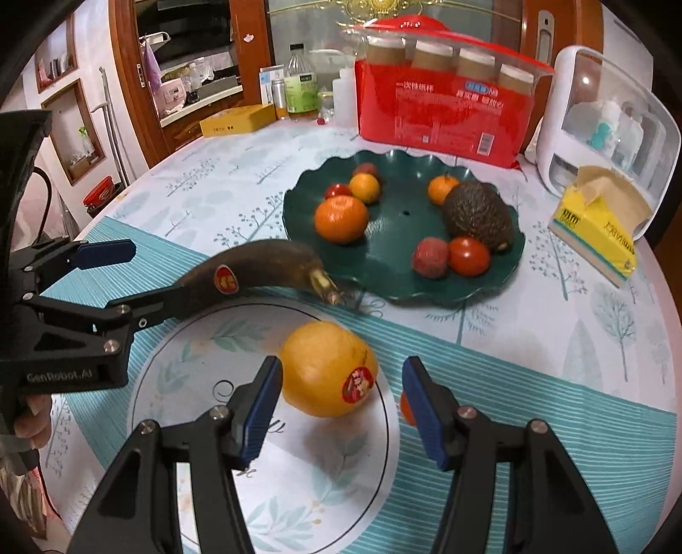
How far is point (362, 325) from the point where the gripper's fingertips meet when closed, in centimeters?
6.0

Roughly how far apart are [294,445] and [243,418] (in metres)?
0.078

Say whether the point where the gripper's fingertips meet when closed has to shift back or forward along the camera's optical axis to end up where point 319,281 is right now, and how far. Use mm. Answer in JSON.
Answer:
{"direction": "forward", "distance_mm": 28}

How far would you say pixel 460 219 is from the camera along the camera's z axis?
19.6 cm

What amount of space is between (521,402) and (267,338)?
0.190m

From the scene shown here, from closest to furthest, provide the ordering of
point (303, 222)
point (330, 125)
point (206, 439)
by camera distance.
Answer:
point (206, 439), point (303, 222), point (330, 125)

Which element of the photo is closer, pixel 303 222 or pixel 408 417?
pixel 408 417

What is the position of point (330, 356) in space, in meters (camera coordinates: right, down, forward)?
(-0.006, 0.030, 0.123)

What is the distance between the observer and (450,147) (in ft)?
1.151

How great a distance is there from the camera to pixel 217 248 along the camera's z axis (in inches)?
9.57

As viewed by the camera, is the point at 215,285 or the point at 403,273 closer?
the point at 215,285

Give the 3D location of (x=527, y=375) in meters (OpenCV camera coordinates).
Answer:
(0.138, 0.061, 0.151)

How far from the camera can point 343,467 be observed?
0.419 ft

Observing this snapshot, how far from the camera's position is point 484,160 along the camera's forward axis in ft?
1.150

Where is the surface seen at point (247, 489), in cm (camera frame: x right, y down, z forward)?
(-5.8, 11.9, 11.8)

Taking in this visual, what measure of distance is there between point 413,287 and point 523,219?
210 mm

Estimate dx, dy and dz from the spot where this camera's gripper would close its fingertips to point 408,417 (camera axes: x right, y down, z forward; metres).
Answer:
(0.037, 0.035, 0.006)

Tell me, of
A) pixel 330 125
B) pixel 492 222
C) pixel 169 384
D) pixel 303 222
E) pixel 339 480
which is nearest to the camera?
pixel 339 480

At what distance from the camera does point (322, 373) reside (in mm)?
120

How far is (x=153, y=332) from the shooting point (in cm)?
18.5

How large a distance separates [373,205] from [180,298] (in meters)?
0.206

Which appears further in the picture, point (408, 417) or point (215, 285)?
point (215, 285)

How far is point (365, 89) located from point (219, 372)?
415 millimetres

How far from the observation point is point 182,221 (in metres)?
0.280

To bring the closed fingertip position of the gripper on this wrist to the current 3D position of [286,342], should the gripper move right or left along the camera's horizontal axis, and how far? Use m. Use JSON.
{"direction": "left", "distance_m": 0.031}

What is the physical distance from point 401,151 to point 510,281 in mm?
218

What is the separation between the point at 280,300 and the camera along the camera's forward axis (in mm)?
201
